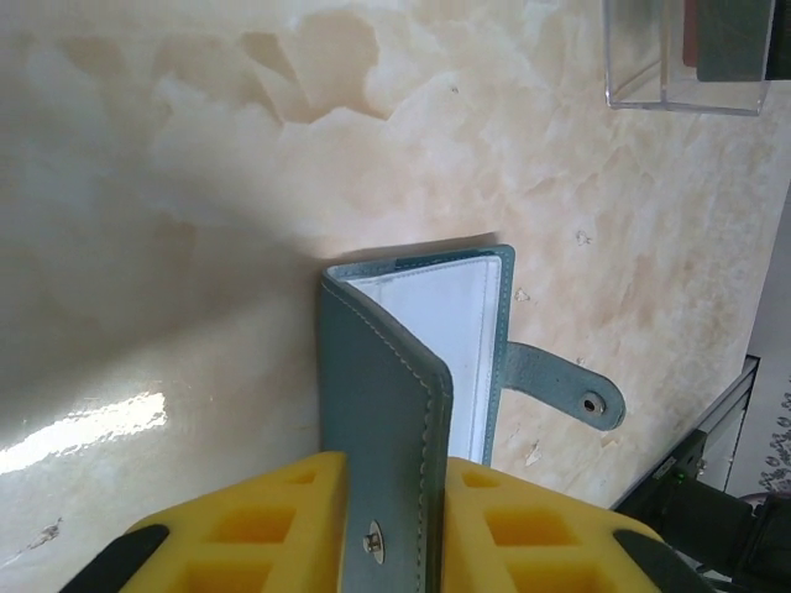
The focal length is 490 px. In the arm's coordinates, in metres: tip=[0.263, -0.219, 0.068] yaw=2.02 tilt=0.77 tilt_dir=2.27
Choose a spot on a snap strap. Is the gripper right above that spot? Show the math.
Snap strap: pixel (575, 389)
Going straight down, the gripper lands at: (391, 478)
Offset right in the image ≈ 0.111 m
Offset up in the image ≈ -0.025 m (measured parallel to the ground, though from here the point appears above the landing spot)
Image right, in the arm's axes = (cos(yaw), sin(yaw)) = (cos(2.02), sin(2.02)) = (-0.434, 0.901)
Image up, in the arm's axes = (-sin(yaw), cos(yaw)) = (-0.901, -0.434)
Move = offset right * image right + offset up * image up = 0.111 * (-0.434, 0.901) + (-0.025) * (-0.901, -0.434) = (-0.026, 0.111) m
New position = tip + move = (0.263, -0.219) + (-0.026, 0.111) = (0.237, -0.108) m
Distance to move = sqrt((-0.026)^2 + 0.111^2) = 0.114 m
Lined up (within 0.02 m)? 0.114 >= 0.02, so no
